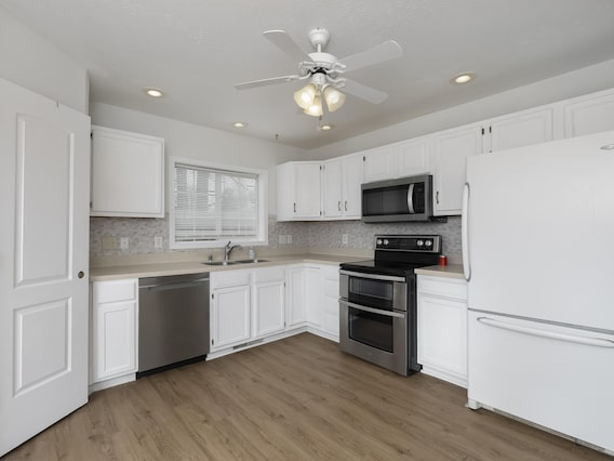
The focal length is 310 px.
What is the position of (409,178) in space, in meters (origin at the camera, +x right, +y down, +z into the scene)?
(1.01, -0.52, 3.13)

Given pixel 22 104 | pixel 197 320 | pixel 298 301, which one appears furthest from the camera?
pixel 298 301

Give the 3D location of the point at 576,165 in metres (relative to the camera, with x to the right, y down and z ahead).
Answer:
(1.56, -0.38, 1.85)

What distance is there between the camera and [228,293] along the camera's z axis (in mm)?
3214

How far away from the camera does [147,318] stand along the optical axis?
267 centimetres

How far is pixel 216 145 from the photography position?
12.6 feet

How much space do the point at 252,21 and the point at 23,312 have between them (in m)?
2.21

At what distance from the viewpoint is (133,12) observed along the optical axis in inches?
69.7

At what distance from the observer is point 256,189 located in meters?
4.35

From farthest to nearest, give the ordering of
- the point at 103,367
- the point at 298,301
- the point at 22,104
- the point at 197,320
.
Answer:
the point at 298,301
the point at 197,320
the point at 103,367
the point at 22,104

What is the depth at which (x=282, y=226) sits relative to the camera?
14.8ft

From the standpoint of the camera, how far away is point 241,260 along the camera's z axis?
3.93m

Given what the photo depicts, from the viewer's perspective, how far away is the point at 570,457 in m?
1.79

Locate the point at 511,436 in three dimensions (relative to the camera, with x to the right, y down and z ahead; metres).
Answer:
(1.27, 1.28, 1.97)

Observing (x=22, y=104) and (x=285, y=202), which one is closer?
(x=22, y=104)

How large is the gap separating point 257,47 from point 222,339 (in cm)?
260

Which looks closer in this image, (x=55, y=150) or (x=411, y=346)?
(x=55, y=150)

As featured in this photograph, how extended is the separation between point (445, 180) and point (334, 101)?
61.9 inches

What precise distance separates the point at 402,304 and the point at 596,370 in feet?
4.16

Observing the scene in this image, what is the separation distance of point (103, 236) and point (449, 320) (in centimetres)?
320

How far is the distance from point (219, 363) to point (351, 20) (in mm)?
2997

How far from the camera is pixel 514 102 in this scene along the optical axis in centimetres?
283

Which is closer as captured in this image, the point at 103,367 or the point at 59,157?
the point at 59,157
